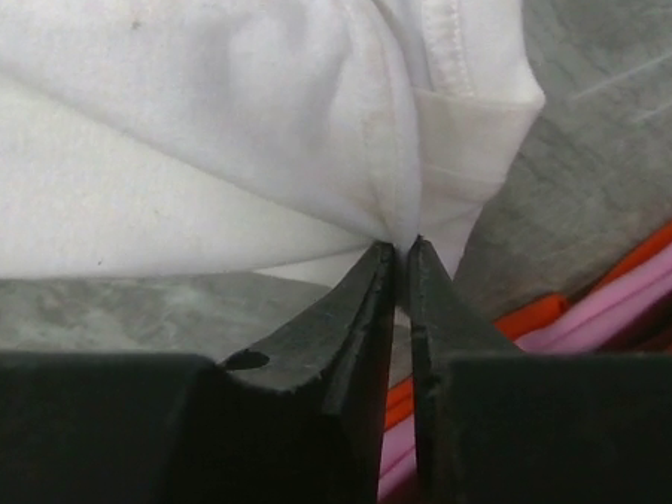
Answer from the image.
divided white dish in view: No
end effector approach offset of the cream cloth located at 157,78: 0.6 in
